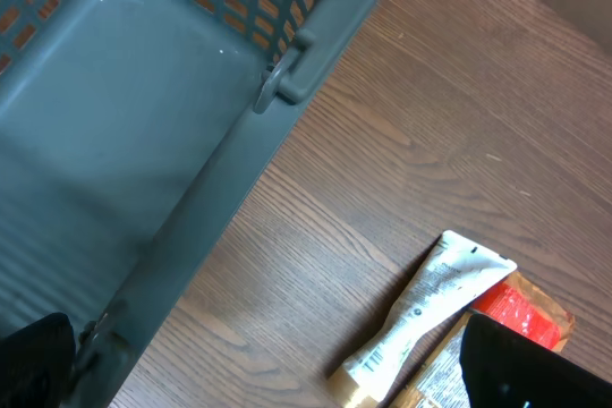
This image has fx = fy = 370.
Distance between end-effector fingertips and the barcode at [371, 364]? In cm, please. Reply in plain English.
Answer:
Roughly 28 cm.
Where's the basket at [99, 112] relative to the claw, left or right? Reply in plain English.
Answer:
Going by the photo, left.
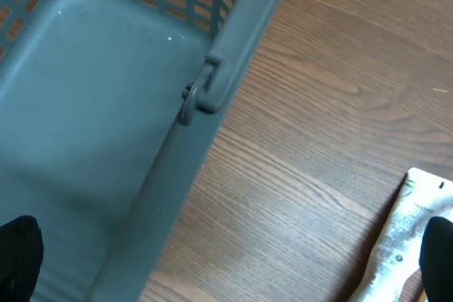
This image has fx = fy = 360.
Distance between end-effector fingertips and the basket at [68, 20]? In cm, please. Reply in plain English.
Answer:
Roughly 40 cm.
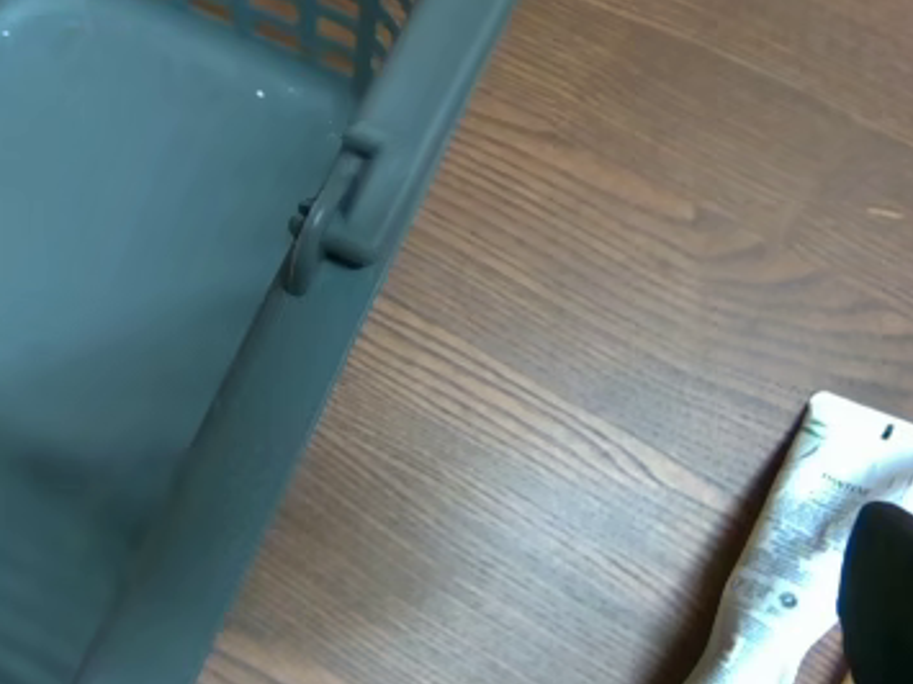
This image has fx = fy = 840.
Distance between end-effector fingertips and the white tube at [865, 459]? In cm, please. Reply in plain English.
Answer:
Roughly 35 cm.
